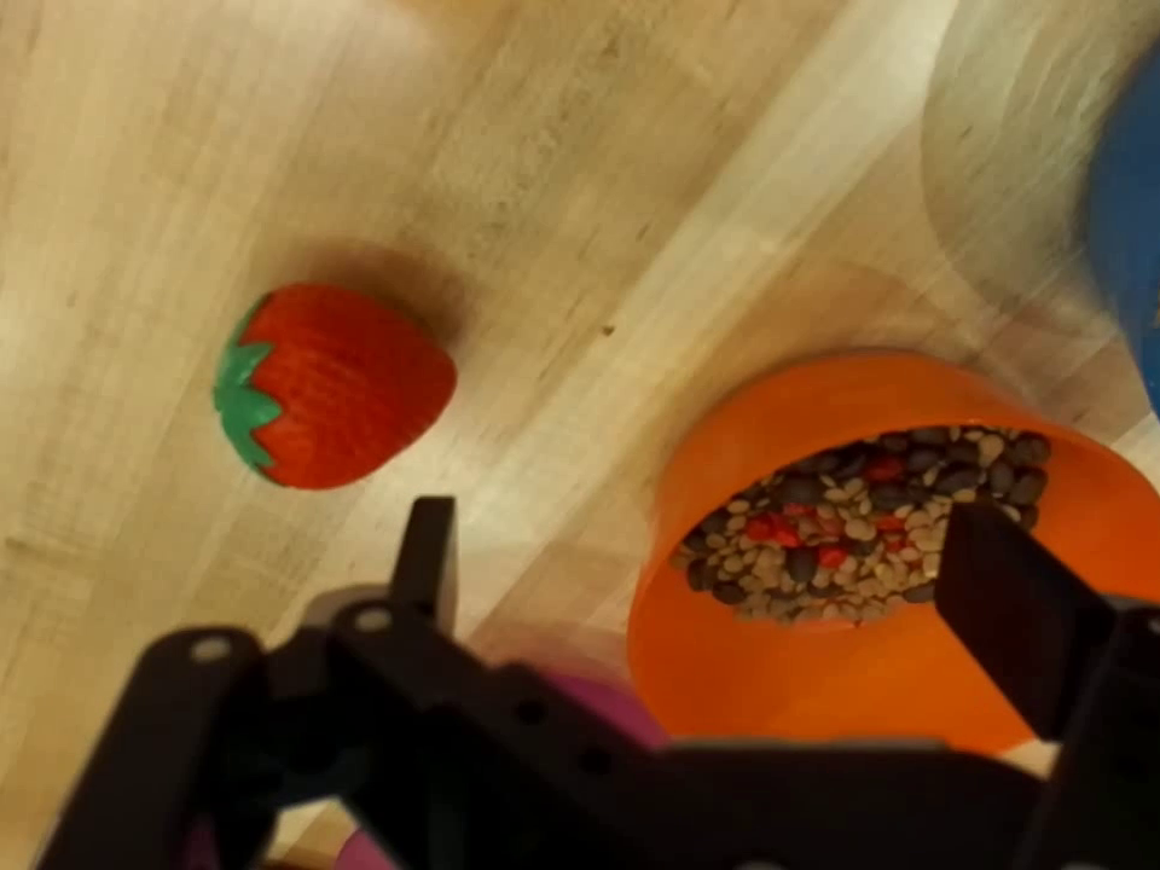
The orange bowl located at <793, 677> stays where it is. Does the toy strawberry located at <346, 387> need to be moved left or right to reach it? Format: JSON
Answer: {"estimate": "right"}
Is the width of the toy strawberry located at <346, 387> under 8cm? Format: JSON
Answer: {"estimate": true}
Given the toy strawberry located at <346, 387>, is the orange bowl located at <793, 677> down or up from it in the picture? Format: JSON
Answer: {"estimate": "down"}
